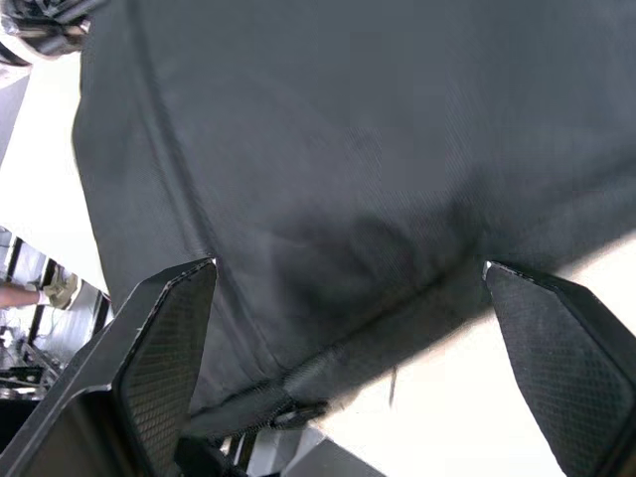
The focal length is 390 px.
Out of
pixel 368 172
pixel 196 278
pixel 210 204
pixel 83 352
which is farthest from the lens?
pixel 210 204

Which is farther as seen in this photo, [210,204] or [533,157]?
[210,204]

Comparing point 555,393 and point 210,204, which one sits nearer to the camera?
point 555,393

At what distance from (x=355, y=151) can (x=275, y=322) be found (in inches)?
2.51

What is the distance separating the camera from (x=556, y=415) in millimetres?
74

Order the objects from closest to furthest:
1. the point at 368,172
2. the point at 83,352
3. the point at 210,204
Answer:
the point at 83,352
the point at 368,172
the point at 210,204

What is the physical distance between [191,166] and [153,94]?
48 mm

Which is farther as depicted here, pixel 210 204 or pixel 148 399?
pixel 210 204

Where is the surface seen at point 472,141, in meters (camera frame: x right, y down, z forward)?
(0.041, -0.025, 0.102)

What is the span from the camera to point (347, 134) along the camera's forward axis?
0.119 meters

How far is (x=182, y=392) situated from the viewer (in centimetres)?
7.9

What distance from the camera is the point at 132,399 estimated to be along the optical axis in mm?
61

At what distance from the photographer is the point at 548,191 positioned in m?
0.100

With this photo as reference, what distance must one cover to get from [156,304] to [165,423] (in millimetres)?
22

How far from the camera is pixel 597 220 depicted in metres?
0.098

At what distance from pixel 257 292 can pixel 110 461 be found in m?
0.080

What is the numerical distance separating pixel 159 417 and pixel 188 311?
21 mm

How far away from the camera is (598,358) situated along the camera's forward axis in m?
0.063

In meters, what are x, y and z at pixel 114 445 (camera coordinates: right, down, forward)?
(-0.031, 0.032, 0.060)

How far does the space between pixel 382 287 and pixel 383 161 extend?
0.123 feet

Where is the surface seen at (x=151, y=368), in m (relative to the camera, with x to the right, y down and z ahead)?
(-0.028, 0.022, 0.066)

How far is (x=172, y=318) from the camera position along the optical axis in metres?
0.074

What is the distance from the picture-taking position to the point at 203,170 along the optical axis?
15.6cm
